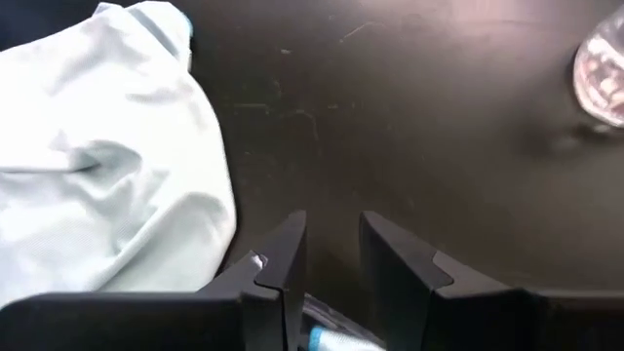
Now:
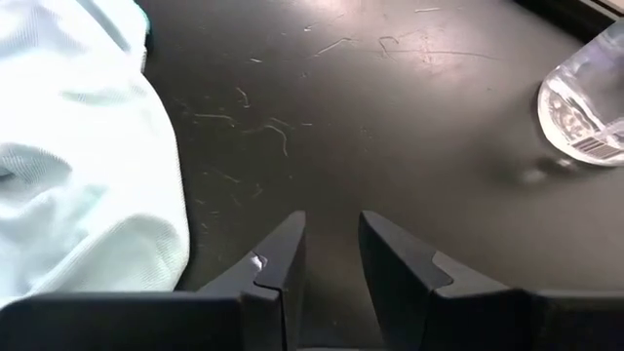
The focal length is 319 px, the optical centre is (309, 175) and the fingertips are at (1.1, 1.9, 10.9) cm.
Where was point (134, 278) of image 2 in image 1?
[195, 243]
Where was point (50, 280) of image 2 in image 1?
[132, 245]
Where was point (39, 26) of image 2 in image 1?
[109, 44]
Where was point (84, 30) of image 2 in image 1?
[142, 42]
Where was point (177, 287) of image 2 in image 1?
[228, 252]
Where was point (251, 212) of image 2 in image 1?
[286, 186]
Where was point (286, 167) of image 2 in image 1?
[315, 147]
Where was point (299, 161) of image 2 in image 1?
[327, 141]
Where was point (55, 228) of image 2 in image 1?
[133, 205]
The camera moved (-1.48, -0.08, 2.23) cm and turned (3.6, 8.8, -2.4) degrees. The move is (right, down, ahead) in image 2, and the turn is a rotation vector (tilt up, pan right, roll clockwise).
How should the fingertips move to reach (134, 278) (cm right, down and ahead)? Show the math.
Same point in image 1: (195, 243)
Lens distortion: small
Corrected for the turn = (195, 243) rotated by (-3.6, -8.8, 2.4) degrees = (130, 264)
Shift in y = 264 - 278 = -14 px
Pixels from centre = 264 - 175 = 89 px
Depth = (focal length · move down - pixels from centre · move ahead) / shift = (319 · (-0.08) - 89 · 2.23) / (-14) = (-25.52 - 198.47) / (-14) = -223.99 / (-14) = 16.0 cm
Right of the camera = (x - centre x) · depth / focal length = (134 - 309) · 16.0 / 319 = -8.8 cm
Down from the camera = (y - centre y) · depth / focal length = (278 - 175) · 16.0 / 319 = 5.2 cm
Offset = (right, down, depth) - fingertips = (-8.8, 5.2, 16.0) - (1.1, 1.9, 10.9) = (-9.9, 3.3, 5.1) cm
Would the fingertips close on that exact spot? no
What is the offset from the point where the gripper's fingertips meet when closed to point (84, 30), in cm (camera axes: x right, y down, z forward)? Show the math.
Same point in image 1: (142, 42)
Lens distortion: small
Corrected for the turn = (142, 42) rotated by (-3.6, -8.8, 2.4) degrees = (85, 45)
Shift in y = 45 - 30 = 15 px
Pixels from centre = 45 - 175 = -130 px
Depth = (focal length · move down - pixels from centre · move ahead) / shift = (319 · (-0.08) - (-130) · 2.23) / 15 = (-25.52 - (-289.9)) / 15 = 264.38 / 15 = 17.6 cm
Right of the camera ≈ -12.6 cm
Down from the camera ≈ -8.1 cm
Offset = (right, down, depth) - fingertips = (-12.6, -8.1, 17.6) - (1.1, 1.9, 10.9) = (-13.7, -10.0, 6.7) cm
Would the fingertips close on that exact spot? no
